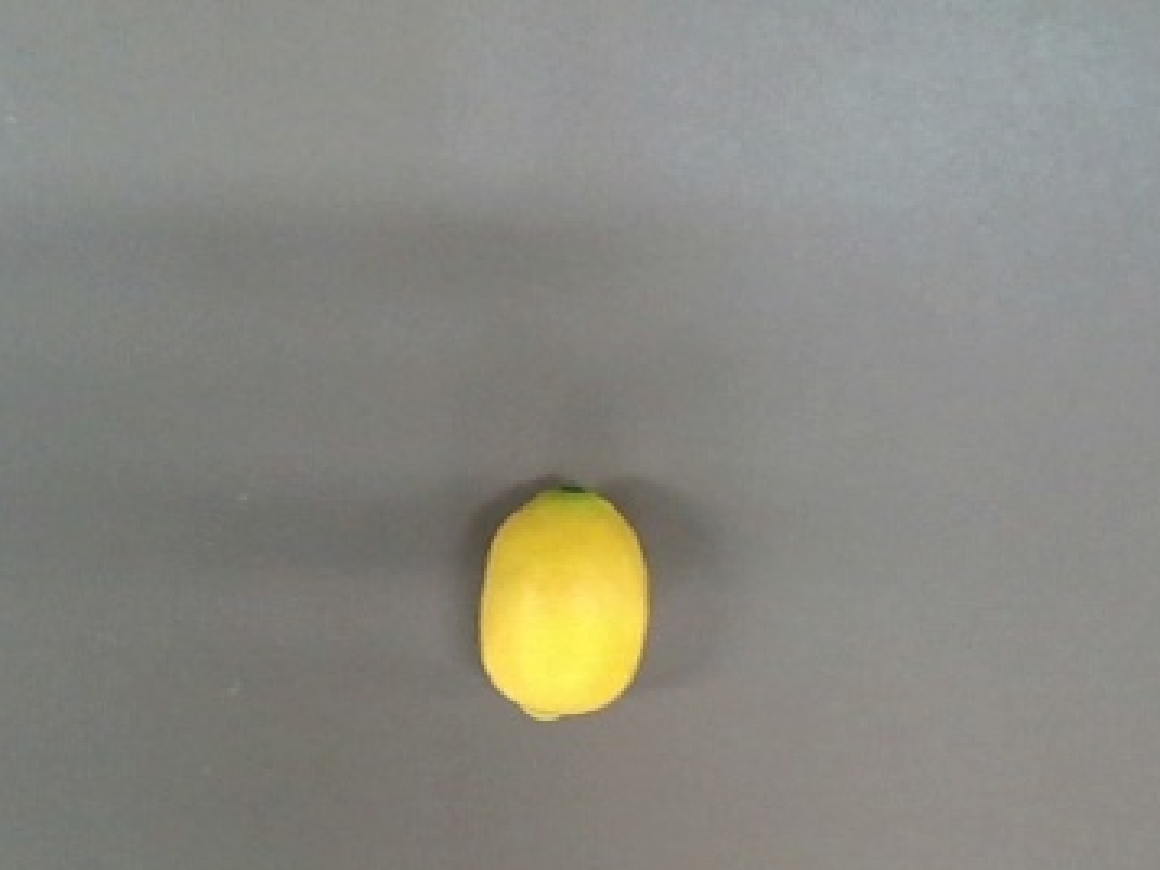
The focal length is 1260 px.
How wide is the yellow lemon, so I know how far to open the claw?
roughly 60 mm

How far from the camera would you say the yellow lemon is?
roughly 448 mm

